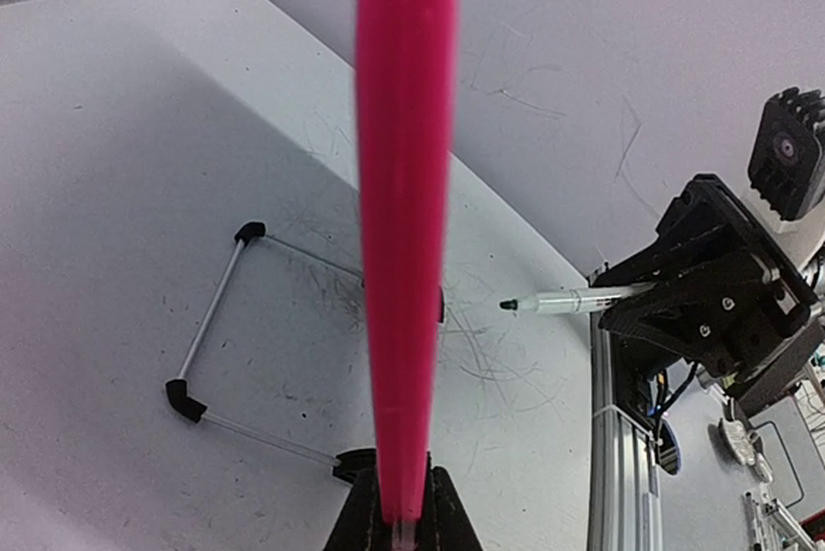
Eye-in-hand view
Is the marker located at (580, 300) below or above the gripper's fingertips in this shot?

above

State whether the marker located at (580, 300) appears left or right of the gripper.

right

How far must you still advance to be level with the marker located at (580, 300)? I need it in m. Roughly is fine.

0.09 m

